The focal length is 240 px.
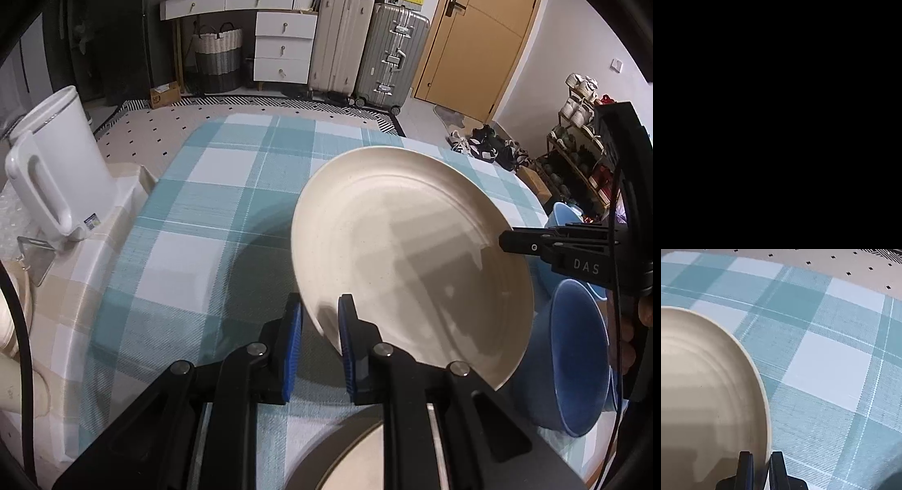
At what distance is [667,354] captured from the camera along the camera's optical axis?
0.568 ft

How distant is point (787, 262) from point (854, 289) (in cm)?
102.3

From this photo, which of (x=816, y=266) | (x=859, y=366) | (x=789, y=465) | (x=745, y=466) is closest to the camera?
(x=745, y=466)

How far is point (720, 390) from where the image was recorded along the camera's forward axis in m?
0.165

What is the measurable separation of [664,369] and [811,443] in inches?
5.73

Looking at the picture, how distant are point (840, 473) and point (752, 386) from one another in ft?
0.395

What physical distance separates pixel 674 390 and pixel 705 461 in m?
0.059

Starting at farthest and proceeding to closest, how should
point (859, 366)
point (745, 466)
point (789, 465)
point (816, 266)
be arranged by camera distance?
point (816, 266), point (859, 366), point (789, 465), point (745, 466)

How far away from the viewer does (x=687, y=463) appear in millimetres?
144

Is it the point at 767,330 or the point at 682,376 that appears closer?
the point at 682,376

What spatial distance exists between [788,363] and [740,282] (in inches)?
5.90

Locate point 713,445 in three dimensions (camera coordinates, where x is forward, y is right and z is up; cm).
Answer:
(14.9, -4.4, -5.0)

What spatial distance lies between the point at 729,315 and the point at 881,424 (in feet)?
0.715

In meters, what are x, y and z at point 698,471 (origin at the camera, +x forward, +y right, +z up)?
(0.141, -0.054, -0.066)

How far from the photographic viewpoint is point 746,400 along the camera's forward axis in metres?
0.158

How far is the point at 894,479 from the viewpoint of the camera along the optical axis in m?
0.196

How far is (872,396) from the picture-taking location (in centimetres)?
23.9

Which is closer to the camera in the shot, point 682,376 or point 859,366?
point 682,376

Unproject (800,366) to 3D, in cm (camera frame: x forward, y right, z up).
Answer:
(25.8, 2.0, 0.3)

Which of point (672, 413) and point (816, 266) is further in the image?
point (816, 266)

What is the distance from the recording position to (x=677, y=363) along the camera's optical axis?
0.172 metres

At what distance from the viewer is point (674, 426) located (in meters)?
0.156

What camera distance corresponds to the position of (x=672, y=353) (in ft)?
0.569
